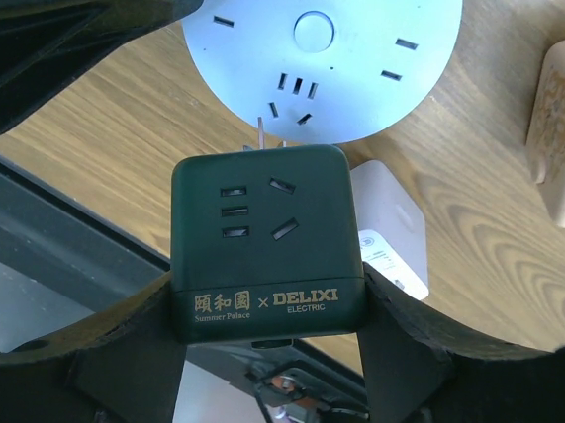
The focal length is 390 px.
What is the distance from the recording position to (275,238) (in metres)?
0.112

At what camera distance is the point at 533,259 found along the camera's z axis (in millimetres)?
229

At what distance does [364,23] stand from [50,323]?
468 millimetres

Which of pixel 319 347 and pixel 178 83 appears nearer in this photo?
pixel 178 83

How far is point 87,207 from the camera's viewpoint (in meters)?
0.291

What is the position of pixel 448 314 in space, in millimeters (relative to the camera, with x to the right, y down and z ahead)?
(121, 75, 280)

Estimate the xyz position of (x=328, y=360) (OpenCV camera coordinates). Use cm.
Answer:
(4.6, 14.9, 38.6)

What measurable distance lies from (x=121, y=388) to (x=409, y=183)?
0.176m

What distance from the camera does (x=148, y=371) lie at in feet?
0.326

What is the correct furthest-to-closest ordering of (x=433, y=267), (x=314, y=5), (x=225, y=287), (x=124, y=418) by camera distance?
1. (x=433, y=267)
2. (x=314, y=5)
3. (x=225, y=287)
4. (x=124, y=418)

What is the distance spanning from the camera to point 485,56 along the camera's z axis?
163 mm

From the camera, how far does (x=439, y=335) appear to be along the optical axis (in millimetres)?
78

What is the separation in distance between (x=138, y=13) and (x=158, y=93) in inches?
4.23

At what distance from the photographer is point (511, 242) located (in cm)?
22.5

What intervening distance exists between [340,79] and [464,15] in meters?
0.057

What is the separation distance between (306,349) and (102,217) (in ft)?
0.729

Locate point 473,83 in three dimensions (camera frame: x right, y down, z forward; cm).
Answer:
(8.4, -5.7, 17.2)

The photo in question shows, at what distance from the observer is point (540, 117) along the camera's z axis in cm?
15.9

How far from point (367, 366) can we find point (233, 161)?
0.075 meters

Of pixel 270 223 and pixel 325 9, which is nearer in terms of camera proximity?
pixel 270 223

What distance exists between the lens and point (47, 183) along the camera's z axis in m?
0.289

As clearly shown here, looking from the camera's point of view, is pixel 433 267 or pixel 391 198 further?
pixel 433 267

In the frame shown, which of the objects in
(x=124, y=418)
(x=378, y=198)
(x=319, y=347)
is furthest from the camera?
(x=319, y=347)
